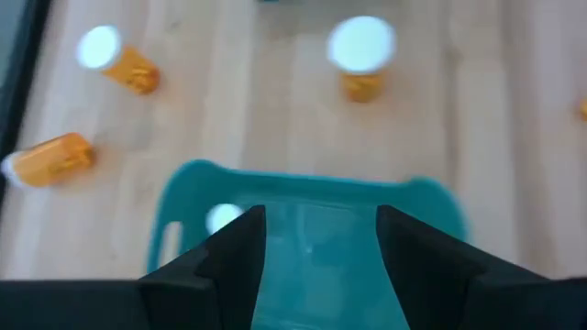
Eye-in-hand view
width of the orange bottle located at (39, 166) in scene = 1.8 inches
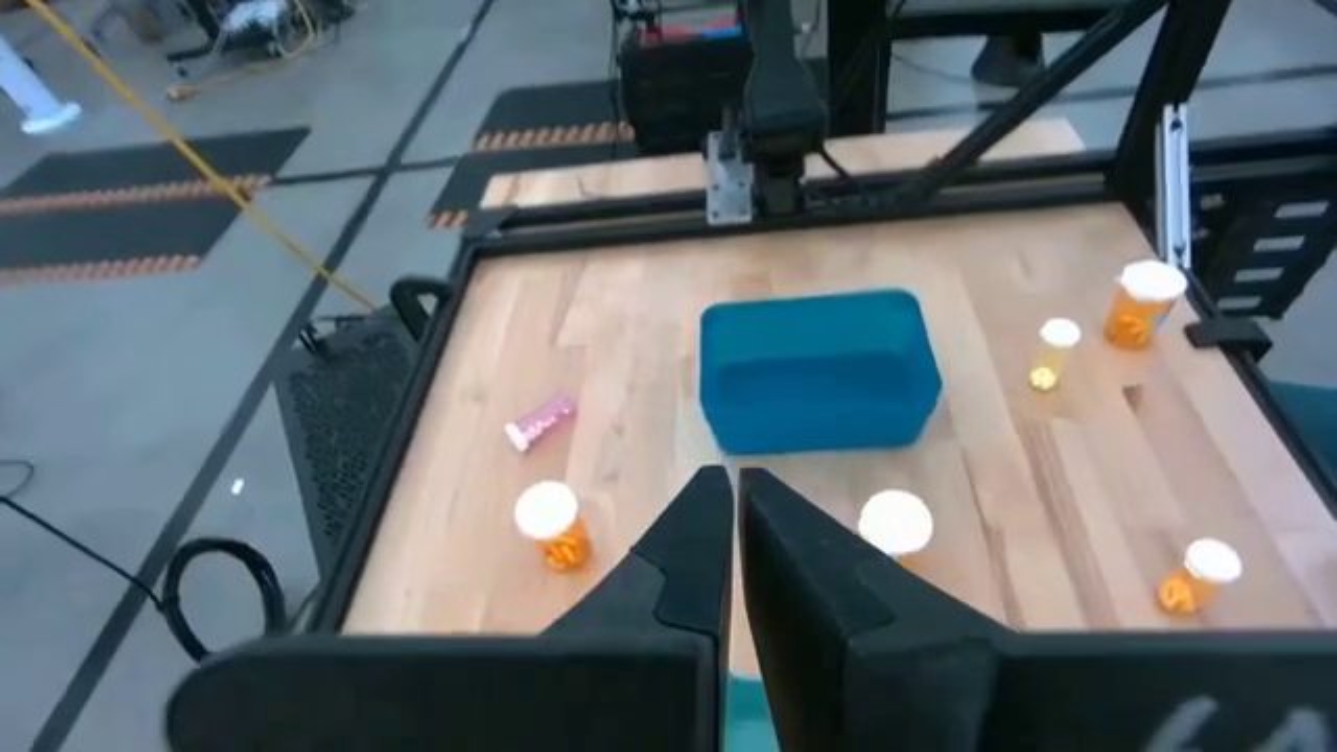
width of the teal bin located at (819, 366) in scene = 7.2 inches
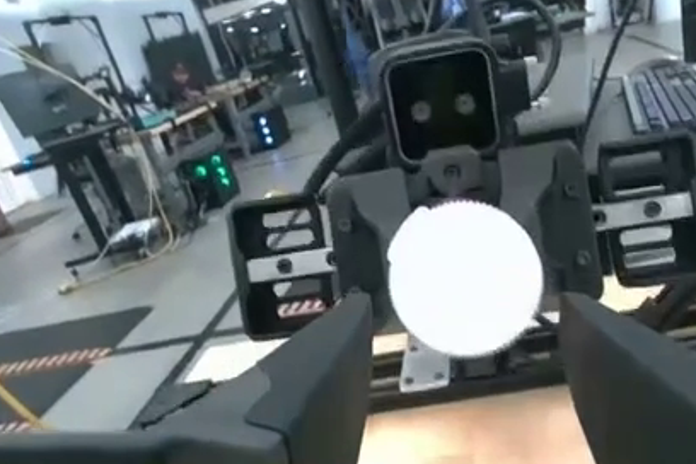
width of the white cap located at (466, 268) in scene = 1.0 inches
